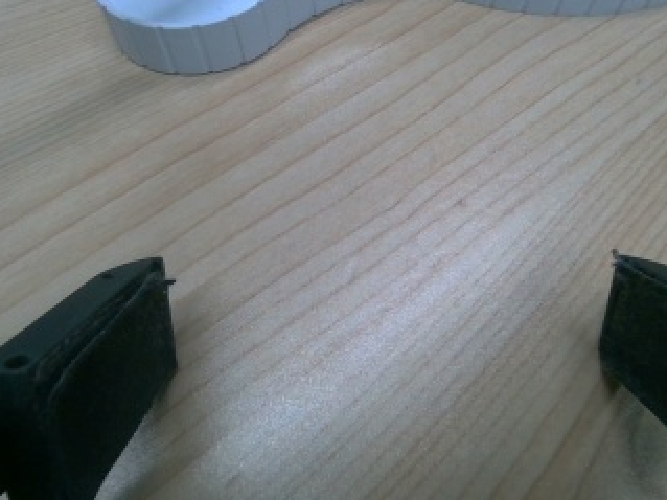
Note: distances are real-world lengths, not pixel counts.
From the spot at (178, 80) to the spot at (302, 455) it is 10.7 cm.
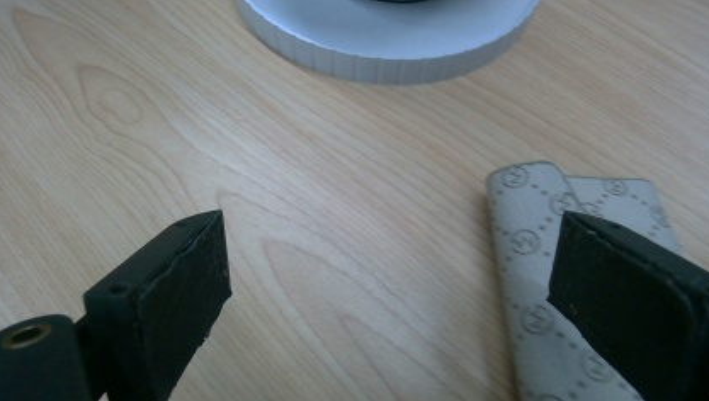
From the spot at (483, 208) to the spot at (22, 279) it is 17.0 cm.
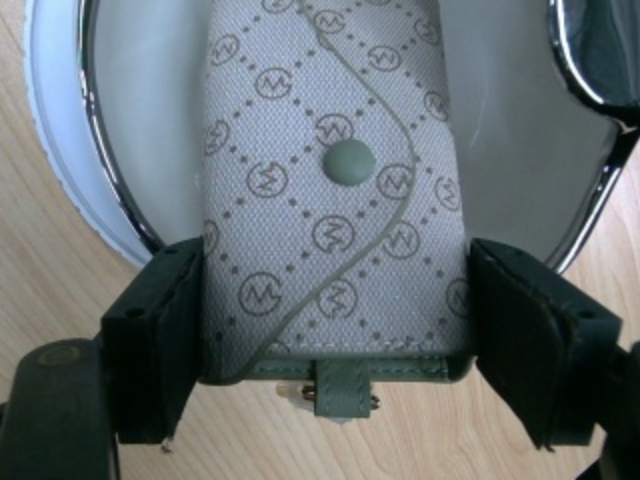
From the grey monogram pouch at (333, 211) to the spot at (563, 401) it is 5.0 cm.
